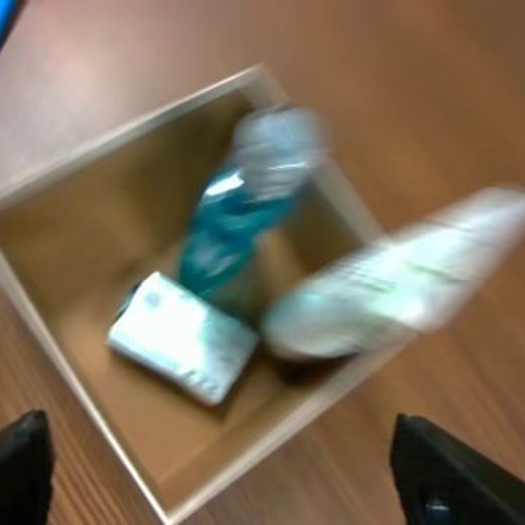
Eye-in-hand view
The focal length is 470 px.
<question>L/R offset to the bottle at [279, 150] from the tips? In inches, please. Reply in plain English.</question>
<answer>Lining my fingers up with the bottle at [279, 150] takes a sideways move of 0.7 in to the right.</answer>
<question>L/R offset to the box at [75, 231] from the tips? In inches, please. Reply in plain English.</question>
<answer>Lining my fingers up with the box at [75, 231] takes a sideways move of 4.5 in to the left.</answer>
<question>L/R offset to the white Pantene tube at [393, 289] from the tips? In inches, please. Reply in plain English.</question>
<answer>Lining my fingers up with the white Pantene tube at [393, 289] takes a sideways move of 2.4 in to the right.</answer>
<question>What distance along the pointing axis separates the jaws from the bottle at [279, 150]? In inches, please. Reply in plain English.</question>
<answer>The fingertips would draw level with the bottle at [279, 150] after a forward move of 4.7 in.</answer>
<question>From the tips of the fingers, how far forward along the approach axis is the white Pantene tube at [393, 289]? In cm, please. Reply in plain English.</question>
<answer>Looking down the gripper's axis, the fingertips are behind the white Pantene tube at [393, 289] by 8.9 cm.</answer>
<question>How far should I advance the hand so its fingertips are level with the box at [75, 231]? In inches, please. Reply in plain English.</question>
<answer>In the pointing direction, the distance still to close between the jaws and the box at [75, 231] is 9.5 in.</answer>
